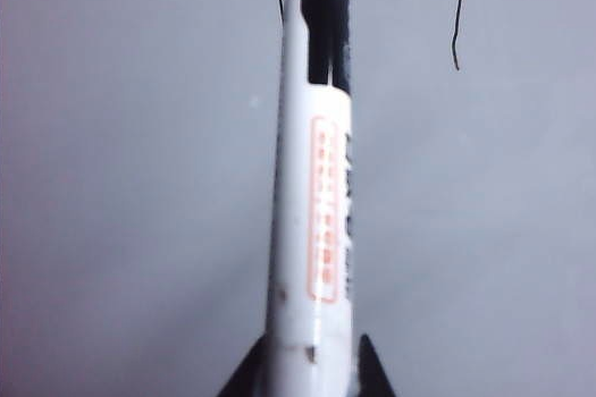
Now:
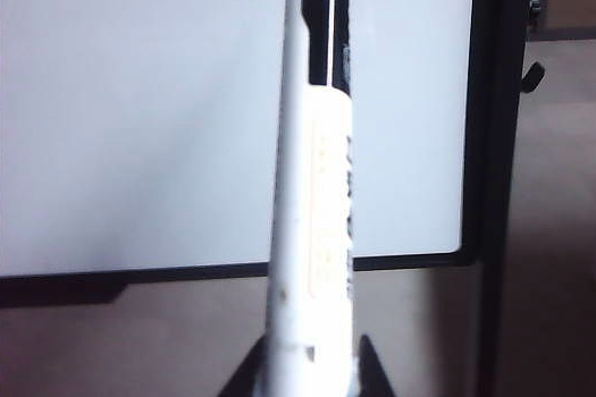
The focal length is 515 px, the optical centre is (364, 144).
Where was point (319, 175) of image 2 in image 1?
moved
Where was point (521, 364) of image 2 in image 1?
out of view
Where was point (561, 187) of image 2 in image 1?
out of view
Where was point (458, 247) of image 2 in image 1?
out of view
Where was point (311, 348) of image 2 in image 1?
moved
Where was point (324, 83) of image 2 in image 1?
moved
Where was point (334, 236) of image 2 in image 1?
moved
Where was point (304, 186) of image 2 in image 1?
moved
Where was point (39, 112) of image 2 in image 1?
out of view
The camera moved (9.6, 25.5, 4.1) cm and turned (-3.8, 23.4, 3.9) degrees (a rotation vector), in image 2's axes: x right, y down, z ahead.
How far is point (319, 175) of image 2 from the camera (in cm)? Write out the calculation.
Match in image 1: it moved, so can't triangulate
Depth by eye ≈ 8.2 cm
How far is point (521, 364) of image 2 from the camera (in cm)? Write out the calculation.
Match in image 1: out of view, so can't triangulate
Depth by eye ≈ 118.8 cm
